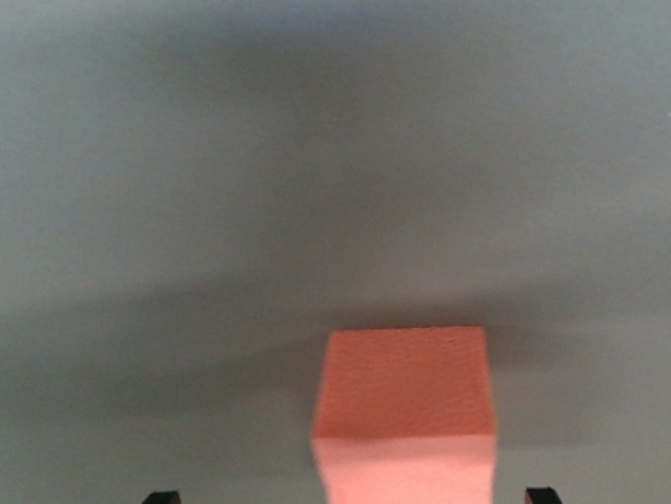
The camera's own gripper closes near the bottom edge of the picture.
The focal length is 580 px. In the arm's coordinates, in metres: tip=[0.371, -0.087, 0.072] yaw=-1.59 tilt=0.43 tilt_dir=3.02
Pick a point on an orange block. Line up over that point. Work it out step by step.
Orange block: at (405, 429)
Where the gripper would land: (375, 316)
Gap right in the picture ≈ 0.013 m
Gap up in the picture ≈ -0.005 m
Picture right, in the arm's axes = (cos(yaw), sin(yaw)) = (cos(-1.59), sin(-1.59)) = (-0.019, -1.000)
Picture up, in the arm's axes = (-sin(yaw), cos(yaw)) = (1.000, -0.019)
Move = gap right * picture right + gap up * picture up = 0.013 * (-0.019, -1.000) + (-0.005) * (1.000, -0.019) = (-0.005, -0.013) m
New position = tip + move = (0.371, -0.087) + (-0.005, -0.013) = (0.366, -0.100) m
Length of the move = sqrt((-0.005)^2 + (-0.013)^2) = 0.014 m
Already lined up (within 0.02 m)? 0.014 < 0.02, so yes
